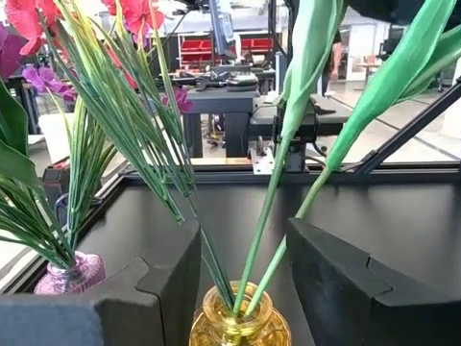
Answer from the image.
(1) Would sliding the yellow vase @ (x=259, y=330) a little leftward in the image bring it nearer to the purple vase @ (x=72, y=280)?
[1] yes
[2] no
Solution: [1] yes
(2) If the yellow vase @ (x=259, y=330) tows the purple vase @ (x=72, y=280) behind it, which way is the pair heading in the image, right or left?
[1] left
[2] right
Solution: [2] right
